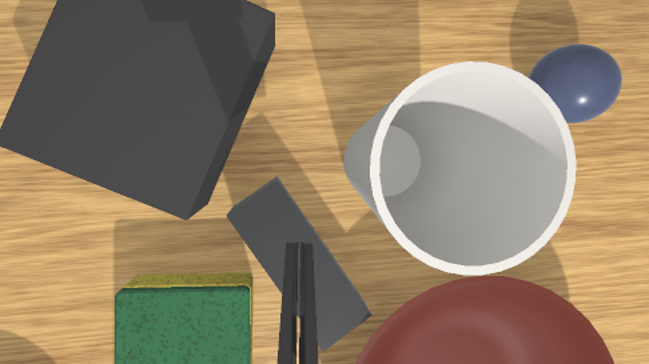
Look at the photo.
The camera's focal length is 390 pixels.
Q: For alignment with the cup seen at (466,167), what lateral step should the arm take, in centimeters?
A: Right 8 cm.
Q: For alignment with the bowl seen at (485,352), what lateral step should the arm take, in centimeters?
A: Right 11 cm.
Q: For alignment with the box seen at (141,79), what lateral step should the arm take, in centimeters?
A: Left 7 cm.
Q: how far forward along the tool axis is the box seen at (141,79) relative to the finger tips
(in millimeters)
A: 36 mm.
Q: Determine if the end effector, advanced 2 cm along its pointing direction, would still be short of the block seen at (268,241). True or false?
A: True.
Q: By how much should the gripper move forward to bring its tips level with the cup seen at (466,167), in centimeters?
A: 4 cm.
